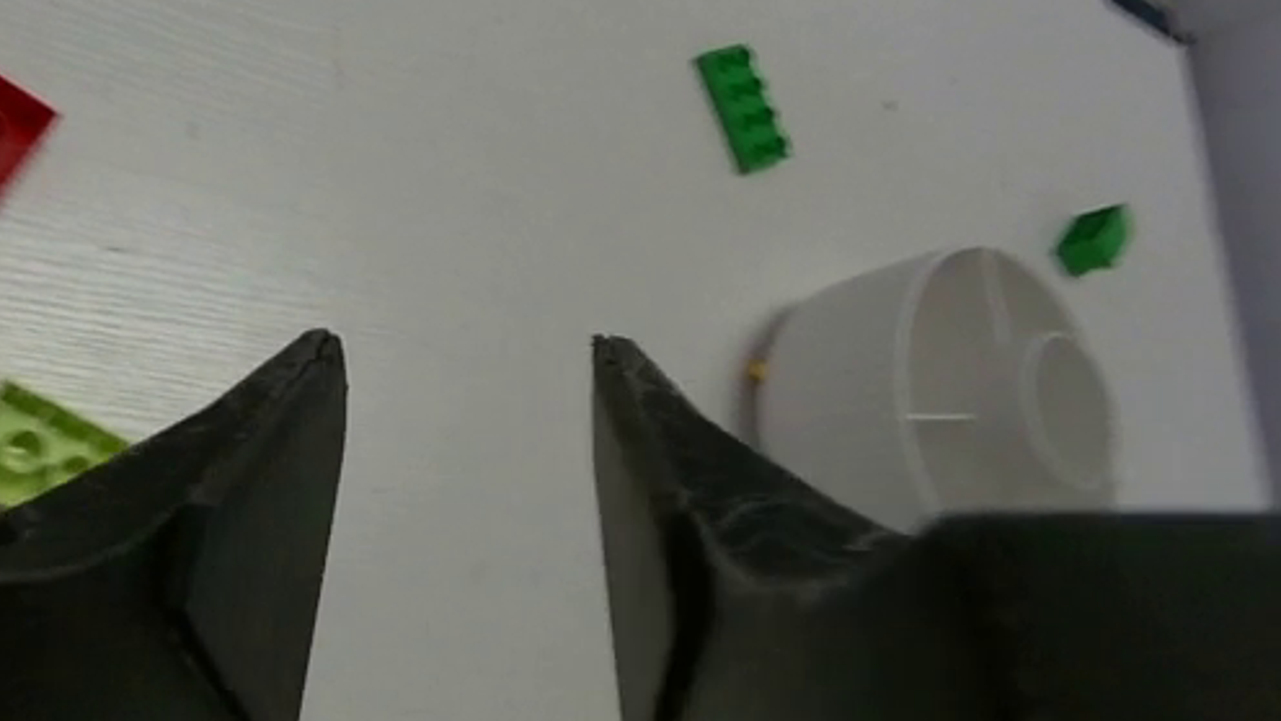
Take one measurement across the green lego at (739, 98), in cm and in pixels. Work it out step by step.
Real size ≈ 6.3 cm
Edges: (720, 49), (768, 167)
Apparent size = √((768 − 720)² + (167 − 49)²) = 127 px
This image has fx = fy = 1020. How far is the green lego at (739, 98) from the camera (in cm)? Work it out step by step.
Distance = focal length × real size ÷ apparent size = 1020 × 6.3 ÷ 127 = 50.6 cm
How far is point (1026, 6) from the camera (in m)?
0.708
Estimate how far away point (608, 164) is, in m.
0.461
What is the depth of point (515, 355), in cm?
40.8
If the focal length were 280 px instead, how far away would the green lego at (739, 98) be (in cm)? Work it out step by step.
Distance = focal length × real size ÷ apparent size = 280 × 6.3 ÷ 127 = 13.9 cm
